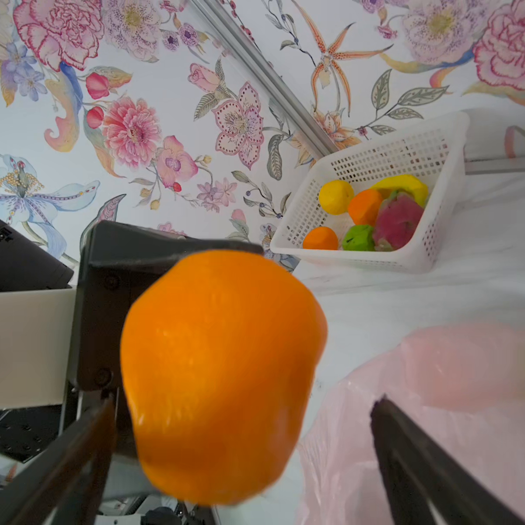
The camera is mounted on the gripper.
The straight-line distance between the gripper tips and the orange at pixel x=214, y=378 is 1.2 inches.
